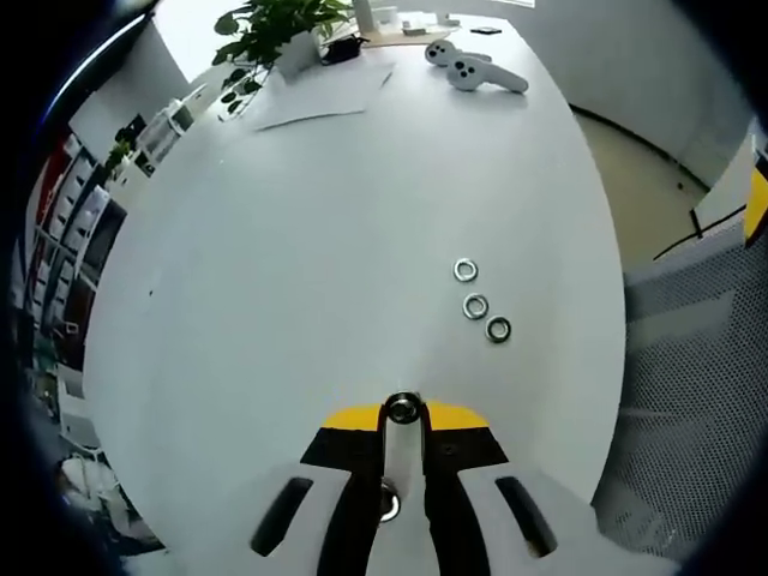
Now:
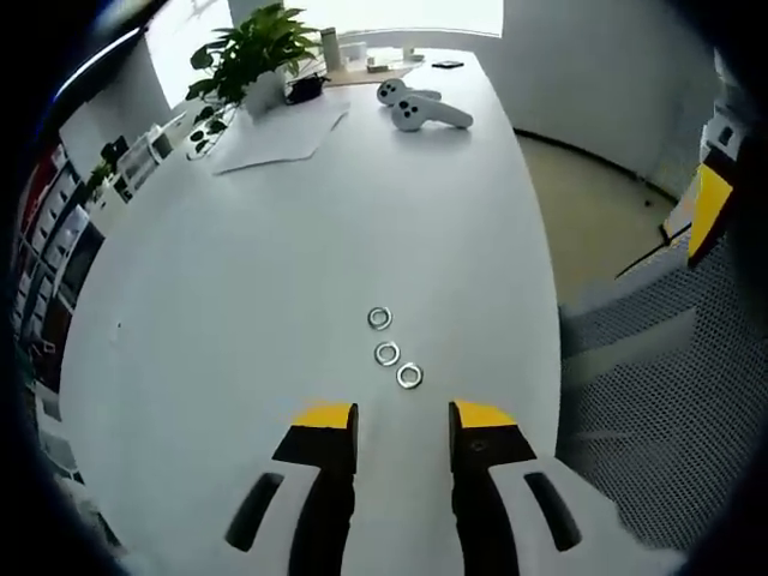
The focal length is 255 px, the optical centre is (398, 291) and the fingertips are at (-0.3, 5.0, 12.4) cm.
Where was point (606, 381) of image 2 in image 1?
[650, 354]
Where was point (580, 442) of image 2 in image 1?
[626, 417]
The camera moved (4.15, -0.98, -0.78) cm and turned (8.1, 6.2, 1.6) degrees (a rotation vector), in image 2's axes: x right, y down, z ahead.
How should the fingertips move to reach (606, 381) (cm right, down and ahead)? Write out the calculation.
Match in image 1: (650, 354)
Lens distortion: too large to triangulate
Depth ~ 15.0 cm
Right of the camera ~ 17.5 cm
Down from the camera ~ 7.5 cm
Offset = (right, down, depth) - fingertips = (17.5, 7.5, 15.0) - (-0.3, 5.0, 12.4) = (17.8, 2.5, 2.6) cm
Is that point where the fingertips would close? no
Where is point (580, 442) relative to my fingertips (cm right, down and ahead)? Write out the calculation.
Match in image 1: (626, 417)
Lens distortion: too large to triangulate
Depth ~ 14.5 cm
Right of the camera ~ 15.4 cm
Down from the camera ~ 12.7 cm
Offset = (right, down, depth) - fingertips = (15.4, 12.7, 14.5) - (-0.3, 5.0, 12.4) = (15.7, 7.7, 2.1) cm
Is that point where the fingertips would close? no
